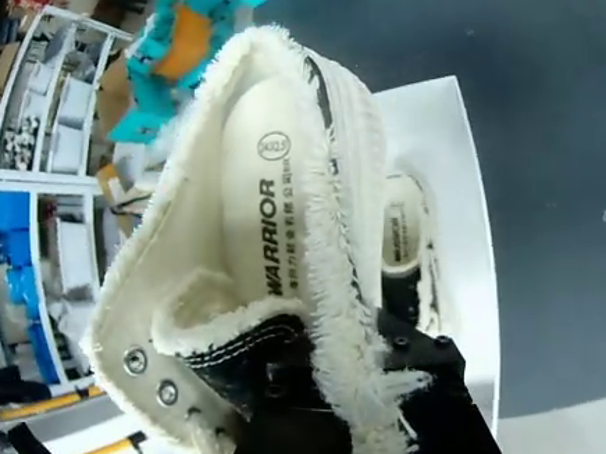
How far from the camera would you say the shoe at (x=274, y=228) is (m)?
Depth: 0.119 metres.
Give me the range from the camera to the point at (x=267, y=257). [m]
The camera is 0.121 metres from the point at (x=267, y=257).
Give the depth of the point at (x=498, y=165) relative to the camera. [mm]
I'd estimate 279 millimetres.
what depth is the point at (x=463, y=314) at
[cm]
The depth is 30.4 centimetres.
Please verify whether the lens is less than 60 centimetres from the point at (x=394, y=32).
yes
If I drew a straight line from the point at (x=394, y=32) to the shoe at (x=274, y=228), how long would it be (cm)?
Just about 38.0 centimetres.
